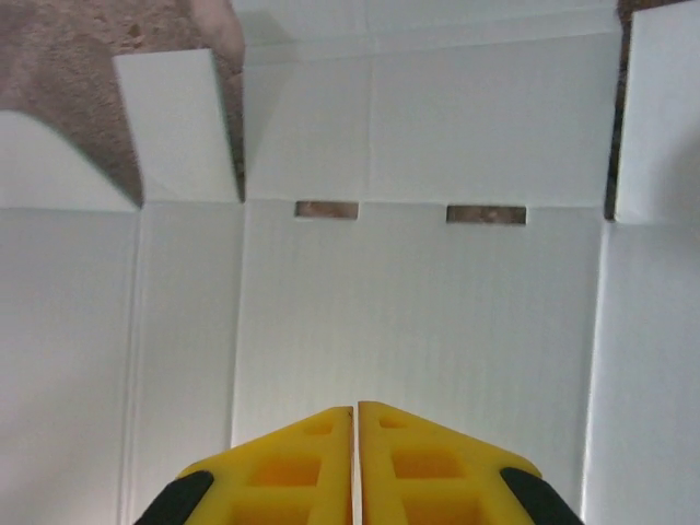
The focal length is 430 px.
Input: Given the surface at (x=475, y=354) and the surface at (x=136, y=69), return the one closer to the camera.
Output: surface at (x=475, y=354)
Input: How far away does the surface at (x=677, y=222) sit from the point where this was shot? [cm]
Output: 10.0
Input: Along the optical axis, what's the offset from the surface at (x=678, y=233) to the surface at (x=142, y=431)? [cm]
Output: 4.9
